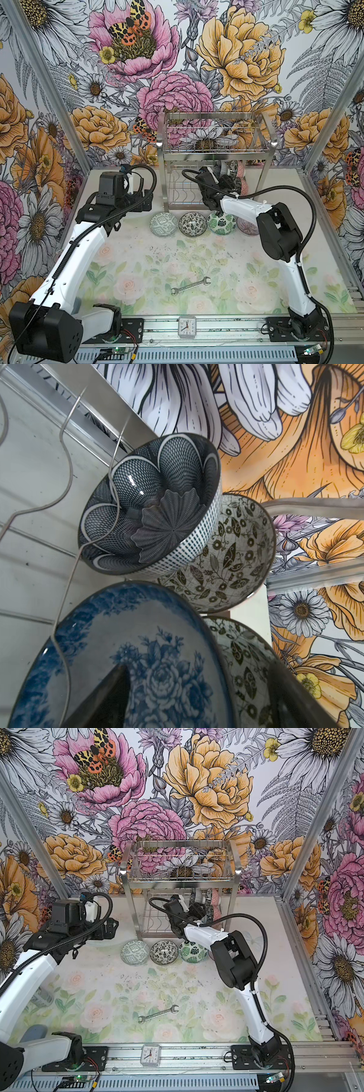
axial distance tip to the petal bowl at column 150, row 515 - 12 centimeters
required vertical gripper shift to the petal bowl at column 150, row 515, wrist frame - up by 3 centimeters
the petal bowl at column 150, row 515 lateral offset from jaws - left by 4 centimeters
